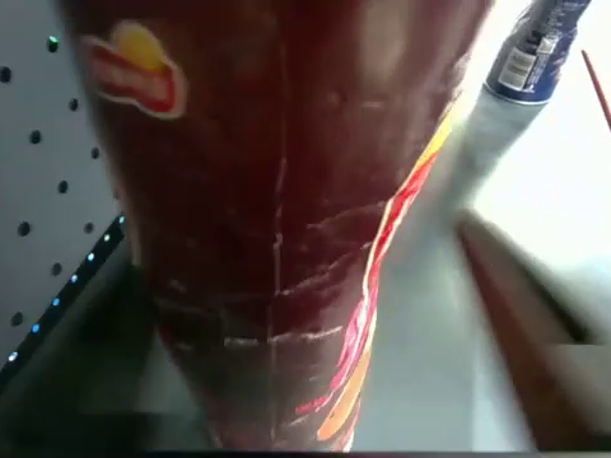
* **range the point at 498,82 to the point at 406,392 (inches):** 12.8
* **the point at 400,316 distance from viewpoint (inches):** 9.8
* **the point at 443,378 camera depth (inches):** 8.7
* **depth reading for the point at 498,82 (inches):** 16.1
